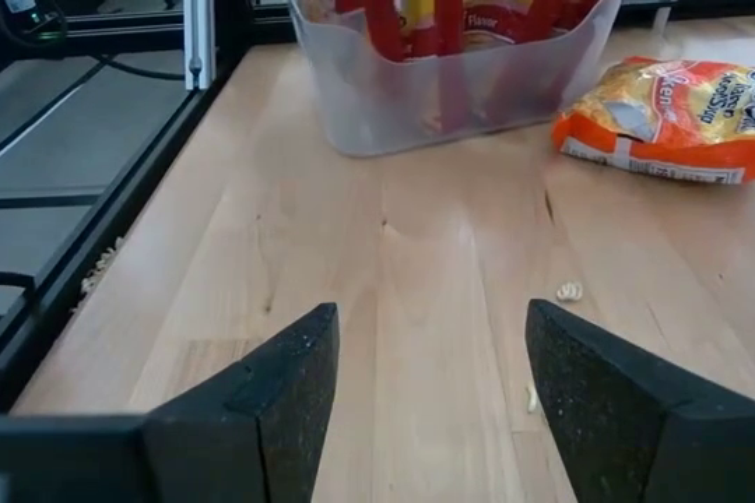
**Question:** Sideways move to line up with the orange noodle packet at (678,119), please.
**Answer:** 0.148 m right

**Question:** Along the line the hand is pointing, how far ahead of the fingertips does the orange noodle packet at (678,119) lie?
**Answer:** about 0.162 m

